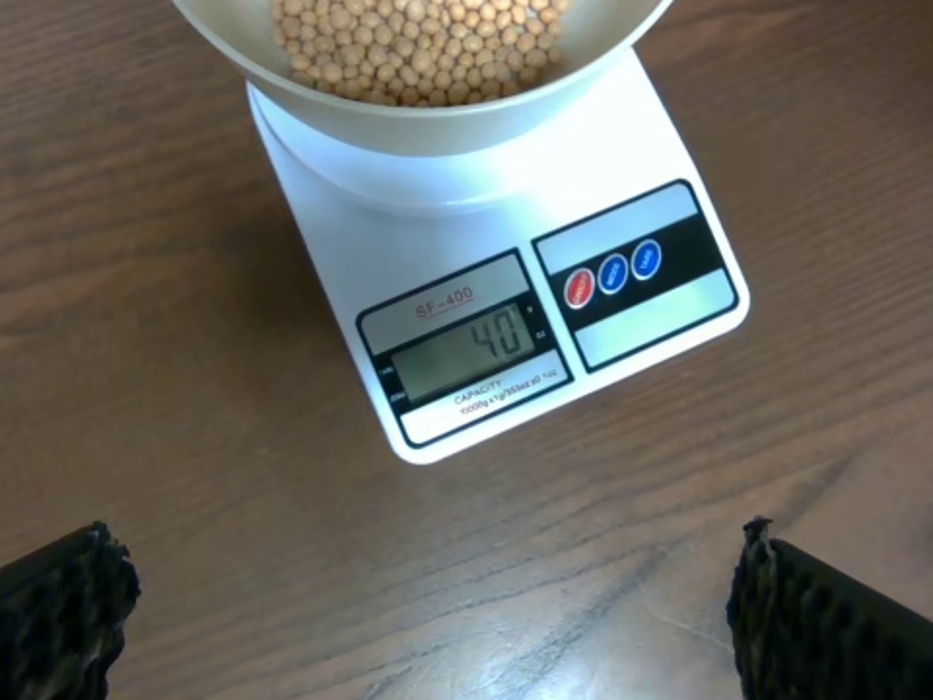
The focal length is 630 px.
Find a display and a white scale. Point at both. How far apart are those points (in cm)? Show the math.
Display: pixel (490, 341), depth ~ 24.1 cm
White scale: pixel (529, 271), depth ~ 24.3 cm
Offset in the image plane ~ 3.1 cm
Depth offset = 24.3 - 24.1 = 0.2 cm
Straight-line distance = sqrt(offset in the image plane**2 + depth offset**2) = sqrt(3.1**2 + 0.2**2) = 3.1 cm
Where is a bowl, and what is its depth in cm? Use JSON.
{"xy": [364, 119], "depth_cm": 16.8}
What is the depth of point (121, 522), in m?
0.25
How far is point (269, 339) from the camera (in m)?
0.26
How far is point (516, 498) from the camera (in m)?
0.25
